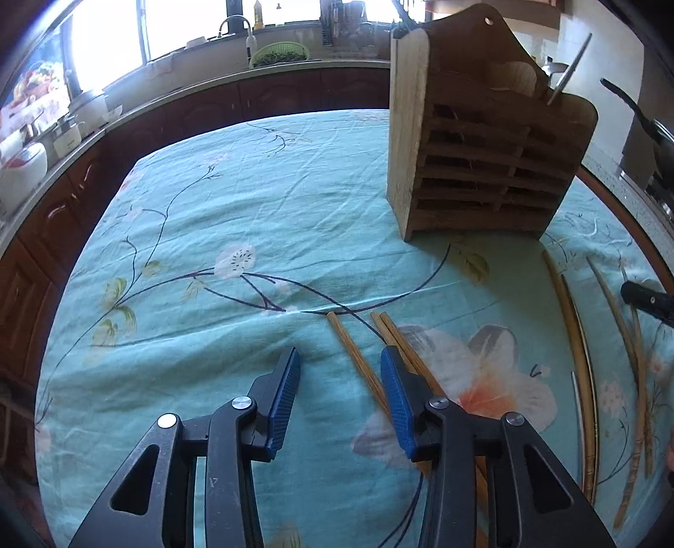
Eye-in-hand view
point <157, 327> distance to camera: 0.131 m
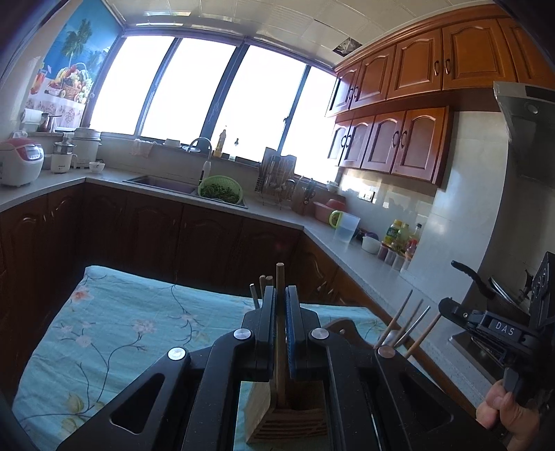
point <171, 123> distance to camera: 1.477 m
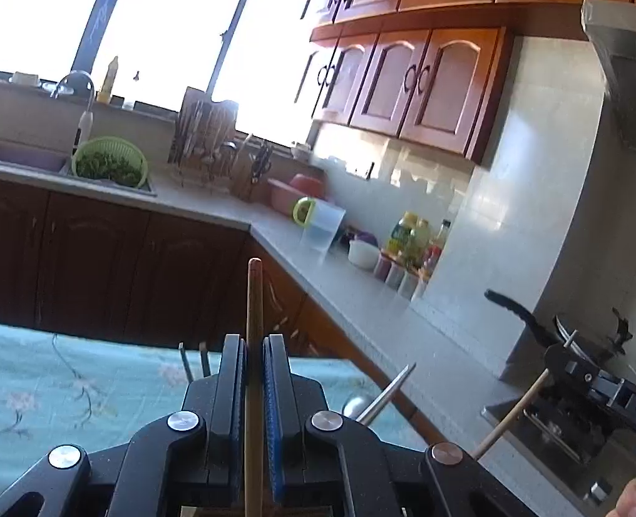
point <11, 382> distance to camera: 0.343 m
